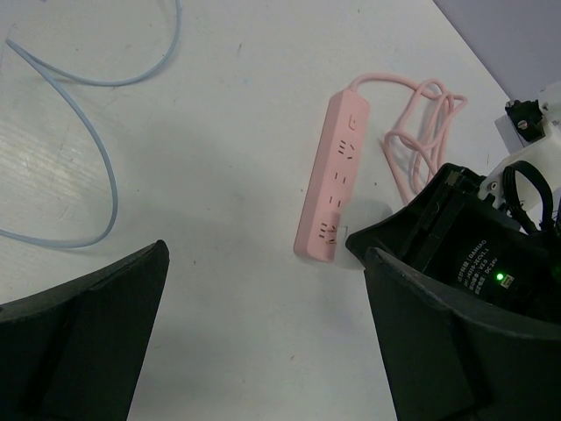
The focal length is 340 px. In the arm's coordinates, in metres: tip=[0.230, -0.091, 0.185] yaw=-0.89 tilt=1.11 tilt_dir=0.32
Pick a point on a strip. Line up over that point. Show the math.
Strip: at (336, 180)
Where the gripper would land: (154, 251)
Offset right in the picture ≈ 0.181 m
Offset up in the picture ≈ 0.080 m
Picture right, in the arm's axes = (cos(yaw), sin(yaw)) = (cos(-0.89), sin(-0.89)) = (0.629, -0.777)
Picture up, in the arm's axes = (-sin(yaw), cos(yaw)) = (0.777, 0.629)
Move = offset right × picture right + offset up × picture up = 0.181 × (0.629, -0.777) + 0.080 × (0.777, 0.629) = (0.176, -0.090) m
New position = tip + move = (0.230, -0.091) + (0.176, -0.090) = (0.406, -0.181) m
Length of the move = √(0.176² + (-0.090)²) = 0.198 m
Lined up before moving (within 0.02 m)? 0.198 ≥ 0.02, so no
